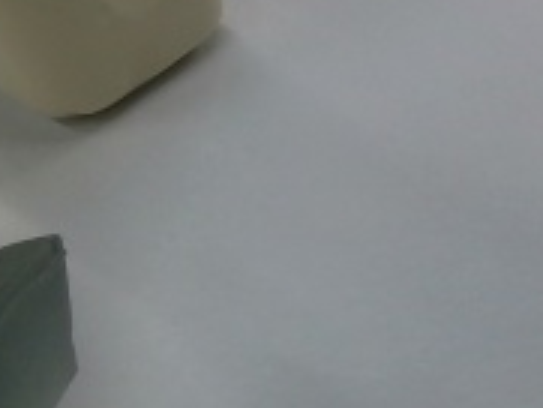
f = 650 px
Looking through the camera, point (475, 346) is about 0.148 meters away.
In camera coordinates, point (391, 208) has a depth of 0.179 meters.
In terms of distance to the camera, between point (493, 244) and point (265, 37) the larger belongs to point (265, 37).
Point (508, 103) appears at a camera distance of 0.200 meters.
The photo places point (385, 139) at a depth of 0.197 meters.
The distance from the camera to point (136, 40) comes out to 0.207 meters.
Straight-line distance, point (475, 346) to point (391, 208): 0.046 meters.
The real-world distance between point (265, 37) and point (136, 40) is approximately 0.053 meters.
